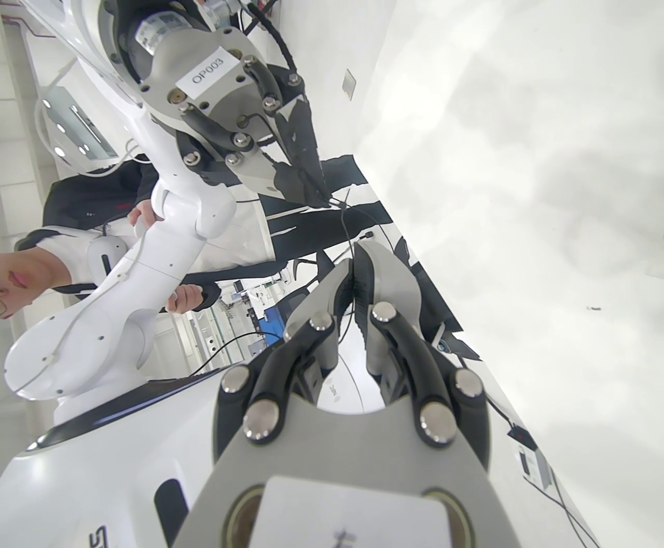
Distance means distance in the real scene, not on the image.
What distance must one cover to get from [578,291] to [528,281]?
1.92 inches

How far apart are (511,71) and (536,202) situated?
0.144m

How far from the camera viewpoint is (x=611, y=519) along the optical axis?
1.023 feet

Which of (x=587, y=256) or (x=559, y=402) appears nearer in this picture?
(x=587, y=256)

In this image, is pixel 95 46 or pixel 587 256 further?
pixel 587 256

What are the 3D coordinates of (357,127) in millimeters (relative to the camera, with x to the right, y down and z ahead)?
(12, -272, 488)

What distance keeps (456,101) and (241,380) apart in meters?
0.380

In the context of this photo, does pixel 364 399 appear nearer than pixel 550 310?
No

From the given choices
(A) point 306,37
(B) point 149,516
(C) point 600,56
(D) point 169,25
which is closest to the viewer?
(D) point 169,25

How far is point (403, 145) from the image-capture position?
40.4 centimetres

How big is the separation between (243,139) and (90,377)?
0.425 meters

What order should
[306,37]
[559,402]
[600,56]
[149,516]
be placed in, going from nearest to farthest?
1. [600,56]
2. [149,516]
3. [559,402]
4. [306,37]

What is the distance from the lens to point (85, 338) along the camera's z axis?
1.050ft

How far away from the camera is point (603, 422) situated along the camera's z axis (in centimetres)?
28.6

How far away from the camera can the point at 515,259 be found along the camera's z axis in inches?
12.23

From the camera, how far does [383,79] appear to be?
1.291ft

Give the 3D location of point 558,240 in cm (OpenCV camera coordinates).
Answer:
(23.5, -1.8, 26.4)

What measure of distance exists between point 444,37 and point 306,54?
1.991 metres

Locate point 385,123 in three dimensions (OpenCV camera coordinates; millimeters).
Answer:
(61, -242, 421)

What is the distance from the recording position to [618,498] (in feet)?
0.975

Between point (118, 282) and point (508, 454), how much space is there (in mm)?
1895

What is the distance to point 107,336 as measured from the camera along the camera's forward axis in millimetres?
336

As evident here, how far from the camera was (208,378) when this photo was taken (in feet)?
1.225
